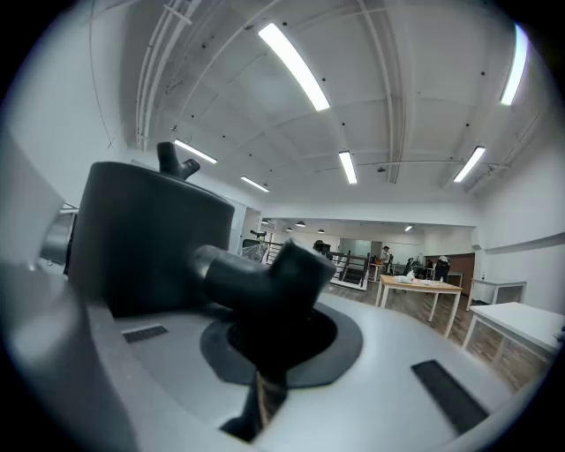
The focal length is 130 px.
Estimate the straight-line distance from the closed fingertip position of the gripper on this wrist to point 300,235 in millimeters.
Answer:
6808

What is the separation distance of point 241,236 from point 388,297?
578.6cm

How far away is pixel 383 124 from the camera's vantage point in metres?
1.95

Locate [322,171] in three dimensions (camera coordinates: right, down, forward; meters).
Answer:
(1.342, -1.769, 4.348)

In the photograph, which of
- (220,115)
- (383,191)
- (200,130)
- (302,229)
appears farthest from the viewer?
(302,229)

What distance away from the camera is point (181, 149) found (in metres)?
3.53

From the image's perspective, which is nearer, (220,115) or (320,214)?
(220,115)

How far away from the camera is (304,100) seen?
6.689 feet

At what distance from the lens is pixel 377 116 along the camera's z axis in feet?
6.13

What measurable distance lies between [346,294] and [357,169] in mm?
3593

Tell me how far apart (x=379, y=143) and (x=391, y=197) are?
1827mm

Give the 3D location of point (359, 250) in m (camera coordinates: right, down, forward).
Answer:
(3.442, 1.257, 5.503)

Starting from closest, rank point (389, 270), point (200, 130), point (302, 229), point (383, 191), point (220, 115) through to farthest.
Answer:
1. point (220, 115)
2. point (200, 130)
3. point (383, 191)
4. point (389, 270)
5. point (302, 229)

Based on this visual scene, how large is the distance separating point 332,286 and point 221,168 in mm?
5737

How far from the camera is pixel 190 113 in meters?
2.44

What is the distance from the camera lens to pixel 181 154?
3.64 metres

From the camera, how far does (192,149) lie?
2.79m

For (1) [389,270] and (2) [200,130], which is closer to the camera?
(2) [200,130]

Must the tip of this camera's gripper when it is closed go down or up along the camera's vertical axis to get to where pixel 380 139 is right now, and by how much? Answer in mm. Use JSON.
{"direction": "up", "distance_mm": 1948}

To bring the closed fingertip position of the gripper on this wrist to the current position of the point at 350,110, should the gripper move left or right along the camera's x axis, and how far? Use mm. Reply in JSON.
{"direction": "right", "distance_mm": 1298}

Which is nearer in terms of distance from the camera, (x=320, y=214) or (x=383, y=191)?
(x=383, y=191)

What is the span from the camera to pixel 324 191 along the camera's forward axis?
4.84m

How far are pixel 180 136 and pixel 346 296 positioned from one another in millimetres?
6748

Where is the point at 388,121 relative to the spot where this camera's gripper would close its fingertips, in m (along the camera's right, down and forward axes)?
(2.083, -2.060, 1.724)

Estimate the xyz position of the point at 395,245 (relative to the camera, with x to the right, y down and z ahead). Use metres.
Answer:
(4.927, 1.031, 4.852)

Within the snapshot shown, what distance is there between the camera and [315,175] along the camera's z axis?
4671 millimetres

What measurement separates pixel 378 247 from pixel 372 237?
533 millimetres
